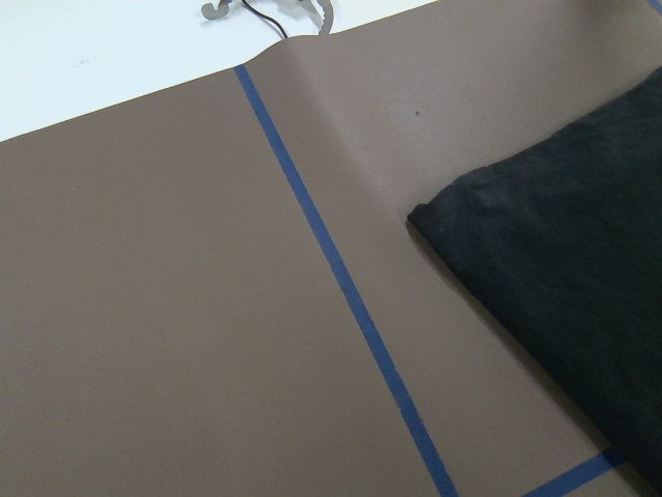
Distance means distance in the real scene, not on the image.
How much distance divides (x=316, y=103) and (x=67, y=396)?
0.290 meters

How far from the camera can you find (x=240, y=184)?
379mm

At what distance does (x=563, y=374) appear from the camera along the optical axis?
0.309 m

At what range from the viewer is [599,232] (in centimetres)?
34.5

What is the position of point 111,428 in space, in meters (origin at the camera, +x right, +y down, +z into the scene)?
(-0.139, 0.111, 0.302)

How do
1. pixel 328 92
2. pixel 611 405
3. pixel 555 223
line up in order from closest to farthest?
pixel 611 405, pixel 555 223, pixel 328 92

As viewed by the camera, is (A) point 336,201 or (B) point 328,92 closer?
(A) point 336,201

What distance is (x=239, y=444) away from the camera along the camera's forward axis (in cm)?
29.7

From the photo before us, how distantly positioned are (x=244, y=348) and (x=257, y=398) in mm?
34

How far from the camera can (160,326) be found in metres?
0.330

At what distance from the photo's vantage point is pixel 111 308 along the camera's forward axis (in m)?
0.337

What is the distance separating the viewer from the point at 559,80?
0.423m

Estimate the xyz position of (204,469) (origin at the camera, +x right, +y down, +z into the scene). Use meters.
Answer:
(-0.077, 0.132, 0.291)

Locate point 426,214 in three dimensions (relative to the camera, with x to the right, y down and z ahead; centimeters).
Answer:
(7.1, -2.7, 35.8)

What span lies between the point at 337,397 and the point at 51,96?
0.496 meters

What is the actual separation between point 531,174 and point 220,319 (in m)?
0.258

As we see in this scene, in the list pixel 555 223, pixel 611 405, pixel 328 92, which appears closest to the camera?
pixel 611 405

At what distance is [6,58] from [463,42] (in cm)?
54.0

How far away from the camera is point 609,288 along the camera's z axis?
0.330 meters

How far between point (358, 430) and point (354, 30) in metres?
0.353

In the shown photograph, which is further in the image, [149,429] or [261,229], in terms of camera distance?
[261,229]

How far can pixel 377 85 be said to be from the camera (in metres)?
0.422

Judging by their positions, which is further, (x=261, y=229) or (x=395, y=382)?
(x=261, y=229)
